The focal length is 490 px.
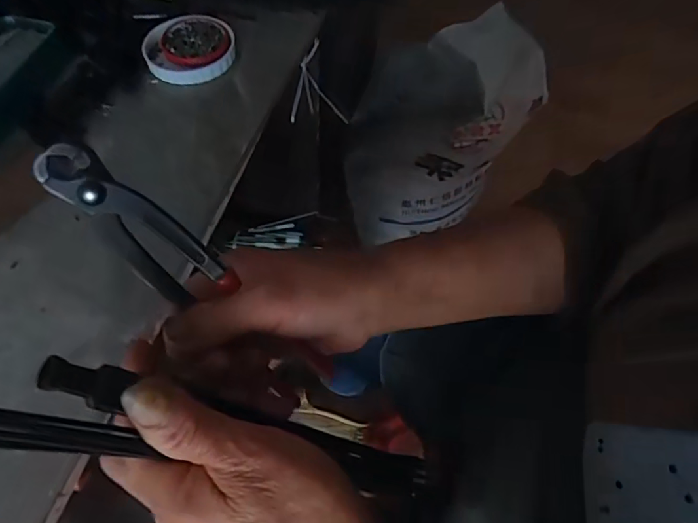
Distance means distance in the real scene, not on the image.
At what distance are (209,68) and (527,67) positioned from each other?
0.629m

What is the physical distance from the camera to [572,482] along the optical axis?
293 millimetres

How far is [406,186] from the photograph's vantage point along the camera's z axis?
1.059 meters

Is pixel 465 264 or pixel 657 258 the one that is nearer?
pixel 657 258

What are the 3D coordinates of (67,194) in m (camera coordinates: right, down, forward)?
(-0.129, -0.031, 0.215)

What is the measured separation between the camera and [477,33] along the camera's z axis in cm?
80.5

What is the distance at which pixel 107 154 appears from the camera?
16.10 inches

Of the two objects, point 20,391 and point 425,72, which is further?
point 425,72

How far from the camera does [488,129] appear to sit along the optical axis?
890 mm

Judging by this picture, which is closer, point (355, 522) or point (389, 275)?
point (355, 522)

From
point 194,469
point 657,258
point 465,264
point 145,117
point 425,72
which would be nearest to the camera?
point 194,469

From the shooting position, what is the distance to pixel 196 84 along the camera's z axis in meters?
0.456

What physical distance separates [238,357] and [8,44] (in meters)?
0.412

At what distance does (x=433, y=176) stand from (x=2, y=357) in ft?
2.762

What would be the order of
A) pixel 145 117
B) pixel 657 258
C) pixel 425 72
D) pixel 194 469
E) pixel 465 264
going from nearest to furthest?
1. pixel 194 469
2. pixel 657 258
3. pixel 465 264
4. pixel 145 117
5. pixel 425 72

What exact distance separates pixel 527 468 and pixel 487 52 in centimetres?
68.6

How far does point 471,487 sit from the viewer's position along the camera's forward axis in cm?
41.1

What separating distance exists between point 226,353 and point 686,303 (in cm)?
20.8

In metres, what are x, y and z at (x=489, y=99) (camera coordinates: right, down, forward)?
(0.240, -0.282, 0.859)

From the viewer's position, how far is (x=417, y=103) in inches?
41.36

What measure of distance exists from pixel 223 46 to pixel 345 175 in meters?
0.680

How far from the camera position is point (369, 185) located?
107.9 centimetres

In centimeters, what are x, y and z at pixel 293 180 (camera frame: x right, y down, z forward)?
(-13.1, -18.9, 112.5)
